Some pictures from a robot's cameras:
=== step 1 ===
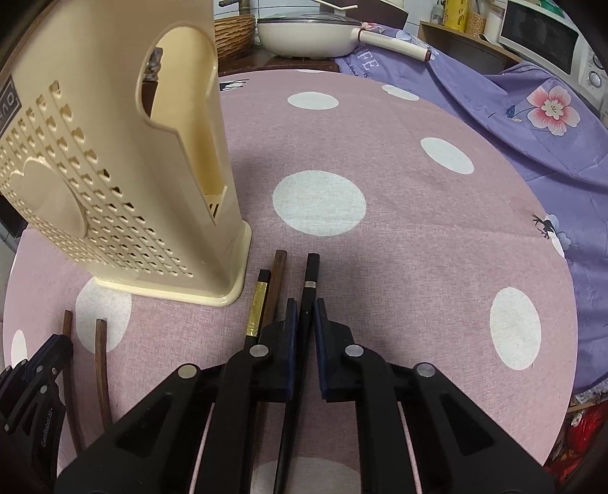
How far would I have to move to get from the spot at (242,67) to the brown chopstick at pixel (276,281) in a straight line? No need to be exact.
approx. 0.55 m
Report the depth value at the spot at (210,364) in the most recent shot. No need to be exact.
approx. 0.11 m
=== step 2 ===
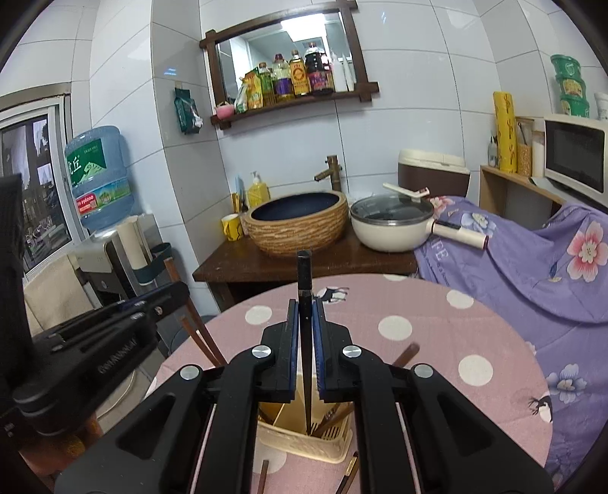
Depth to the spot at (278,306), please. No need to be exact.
approx. 0.57 m
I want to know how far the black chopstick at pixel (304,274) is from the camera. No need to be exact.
approx. 0.11 m
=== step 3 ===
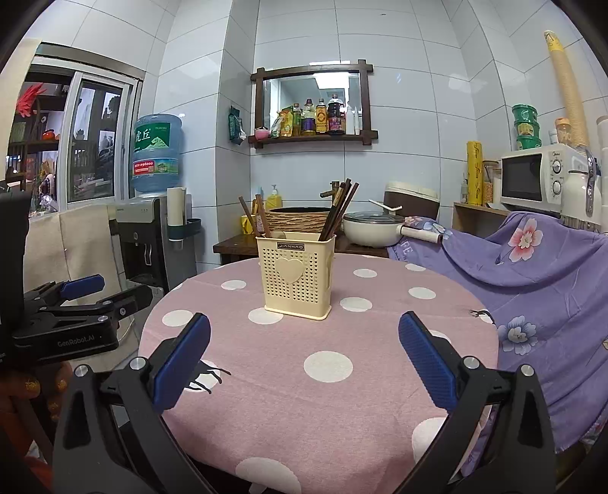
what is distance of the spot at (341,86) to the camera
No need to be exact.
approx. 1.22 m
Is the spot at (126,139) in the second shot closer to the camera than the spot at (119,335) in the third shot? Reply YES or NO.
YES
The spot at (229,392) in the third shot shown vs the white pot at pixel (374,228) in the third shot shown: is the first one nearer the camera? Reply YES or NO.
YES
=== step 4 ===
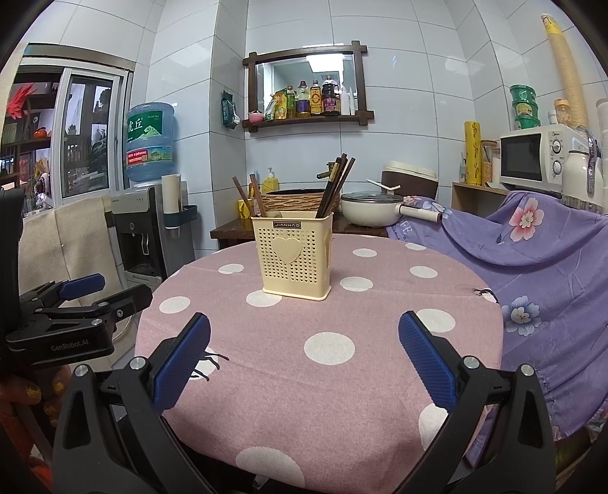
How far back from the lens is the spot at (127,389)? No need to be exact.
approx. 0.05 m
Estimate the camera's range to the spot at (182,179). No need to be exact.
approx. 1.08 m
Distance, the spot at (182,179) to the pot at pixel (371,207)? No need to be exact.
approx. 0.94 m
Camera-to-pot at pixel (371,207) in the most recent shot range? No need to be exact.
approx. 0.90 m
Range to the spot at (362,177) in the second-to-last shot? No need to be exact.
approx. 1.32 m
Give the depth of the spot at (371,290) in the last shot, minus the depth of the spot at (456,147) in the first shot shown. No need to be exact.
0.23 m
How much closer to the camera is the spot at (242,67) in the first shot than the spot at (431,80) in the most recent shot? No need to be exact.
0.59 m
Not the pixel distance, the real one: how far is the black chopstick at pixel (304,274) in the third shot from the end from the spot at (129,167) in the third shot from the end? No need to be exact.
approx. 1.02 m
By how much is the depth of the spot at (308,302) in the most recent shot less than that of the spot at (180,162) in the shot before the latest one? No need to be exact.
0.65 m
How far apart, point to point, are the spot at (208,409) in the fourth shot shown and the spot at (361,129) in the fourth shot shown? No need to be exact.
approx. 1.41 m
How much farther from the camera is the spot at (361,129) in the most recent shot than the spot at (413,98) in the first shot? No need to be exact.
0.90 m
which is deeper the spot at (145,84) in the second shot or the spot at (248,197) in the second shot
the spot at (248,197) in the second shot
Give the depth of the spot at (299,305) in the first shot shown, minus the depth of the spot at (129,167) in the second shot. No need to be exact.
-0.61 m
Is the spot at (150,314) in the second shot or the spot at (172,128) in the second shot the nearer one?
the spot at (150,314) in the second shot
